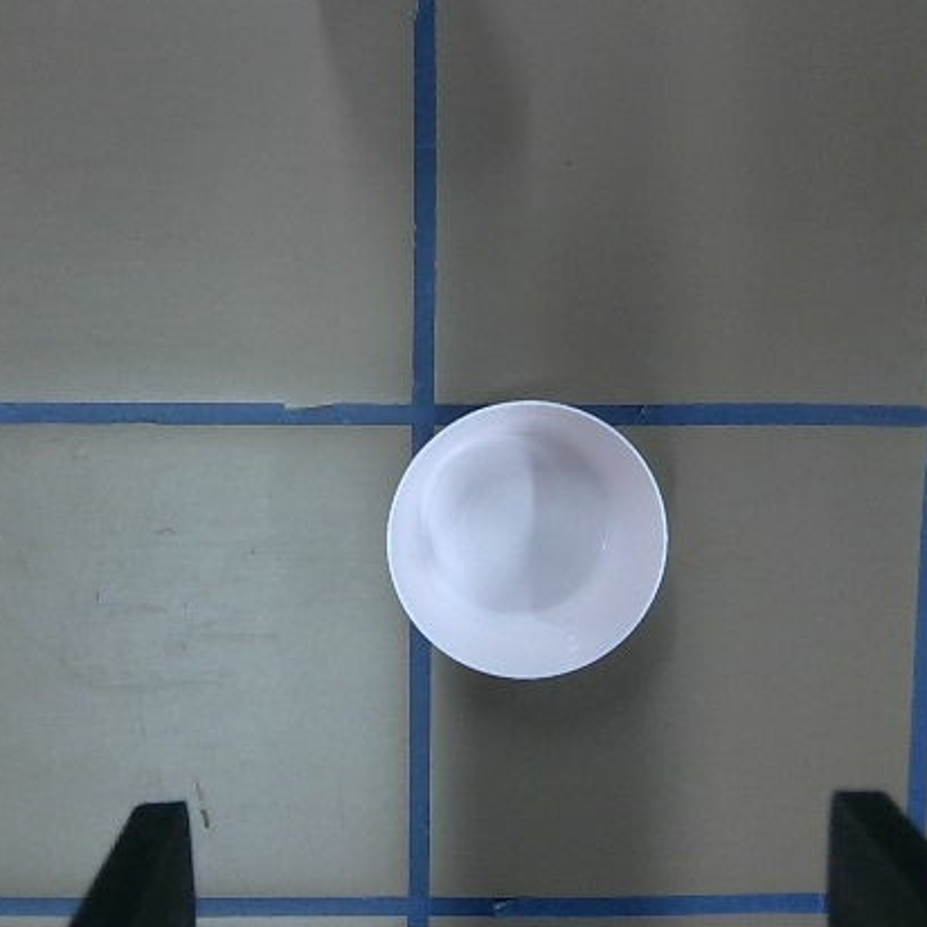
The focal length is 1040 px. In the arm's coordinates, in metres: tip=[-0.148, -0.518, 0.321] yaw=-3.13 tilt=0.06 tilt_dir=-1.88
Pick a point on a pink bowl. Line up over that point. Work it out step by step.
Pink bowl: at (529, 541)
Where the gripper would land: (443, 528)
Error right in the image ~ 0.040 m
Error up in the image ~ -0.006 m
Image right, in the arm's axes = (cos(yaw), sin(yaw)) = (cos(-3.13), sin(-3.13)) = (-1.000, -0.012)
Image up, in the arm's axes = (-sin(yaw), cos(yaw)) = (0.012, -1.000)
Move = error right * image right + error up * image up = 0.040 * (-1.000, -0.012) + (-0.006) * (0.012, -1.000) = (-0.040, 0.006) m
Target = tip + move = (-0.148, -0.518) + (-0.040, 0.006) = (-0.188, -0.512) m
Length of the move = sqrt((-0.040)**2 + 0.006**2) = 0.040 m
Lined up before moving (within 0.02 m)? 0.040 >= 0.02, so no
